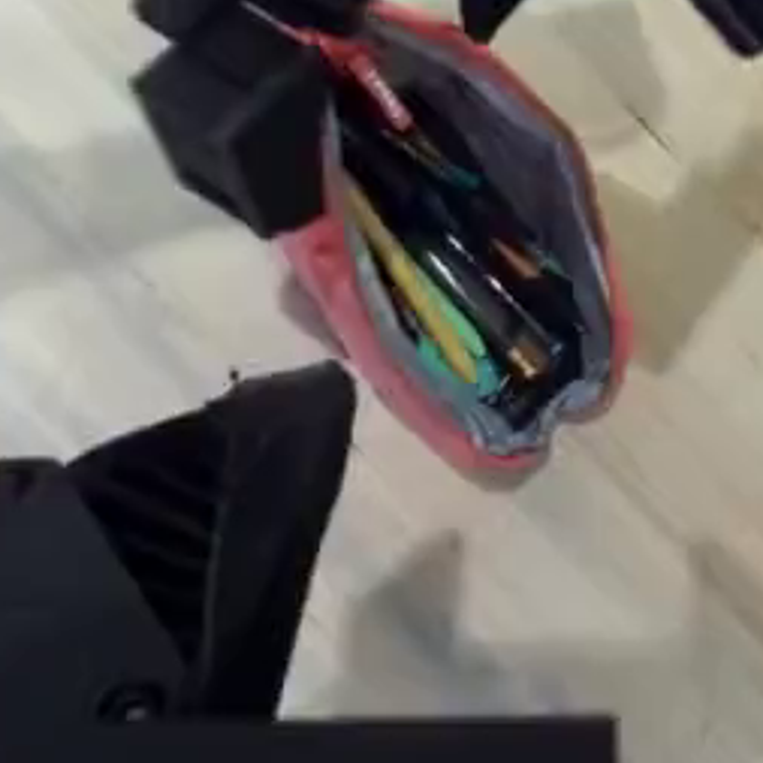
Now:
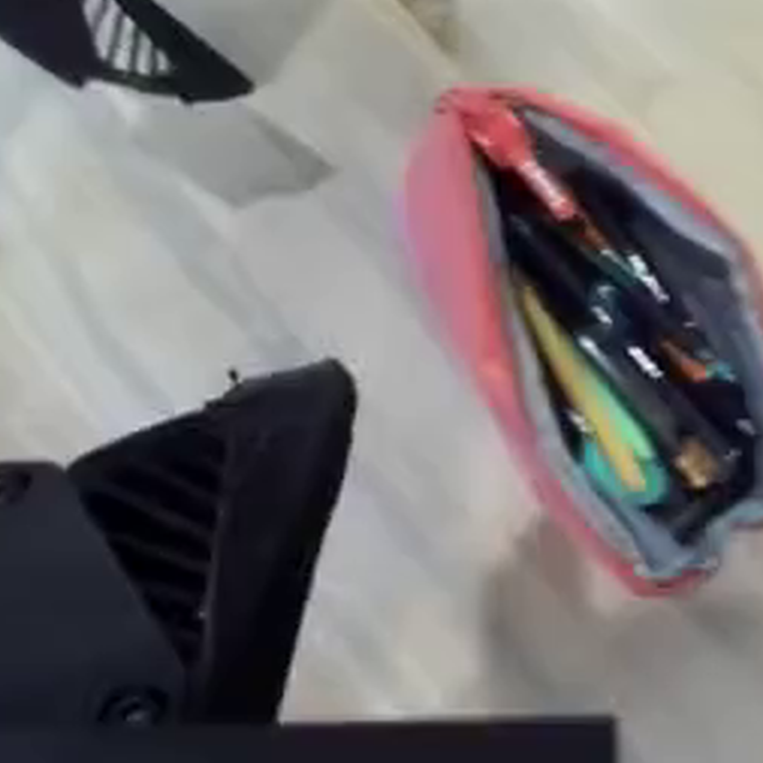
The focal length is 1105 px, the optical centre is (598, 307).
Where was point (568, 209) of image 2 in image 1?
[405, 119]
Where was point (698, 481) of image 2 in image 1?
[528, 371]
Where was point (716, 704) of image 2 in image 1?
[549, 582]
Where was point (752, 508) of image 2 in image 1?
[577, 393]
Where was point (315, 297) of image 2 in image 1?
[138, 212]
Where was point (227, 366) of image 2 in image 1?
[47, 282]
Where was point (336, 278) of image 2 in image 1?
[160, 194]
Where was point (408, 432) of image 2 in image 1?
[241, 343]
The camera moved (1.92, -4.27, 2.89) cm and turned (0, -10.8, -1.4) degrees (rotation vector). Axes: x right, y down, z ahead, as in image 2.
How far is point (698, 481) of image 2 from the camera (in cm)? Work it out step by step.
Same point in image 1: (528, 371)
Lens distortion: small
With the camera's turn undone = (528, 371) rotated by (0, 10.8, 1.4) degrees = (736, 372)
Shift in y = 372 − 481 = -109 px
Pixels from centre = 372 − 307 = 65 px
Depth = (focal length × move down − pixels from centre × move ahead) / shift = (1105 × (-4.27) − 65 × 2.89) / (-109) = (-4718.35 − 187.85) / (-109) = -4906.2 / (-109) = 45.0 cm
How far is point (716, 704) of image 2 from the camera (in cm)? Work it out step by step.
Same point in image 1: (549, 582)
Lens distortion: small
With the camera's turn undone = (549, 582) rotated by (0, 10.8, 1.4) degrees = (752, 586)
Shift in y = 586 − 704 = -118 px
Pixels from centre = 586 − 307 = 279 px
Depth = (focal length × move down − pixels from centre × move ahead) / shift = (1105 × (-4.27) − 279 × 2.89) / (-118) = (-4718.35 − 806.31) / (-118) = -5524.66 / (-118) = 46.8 cm
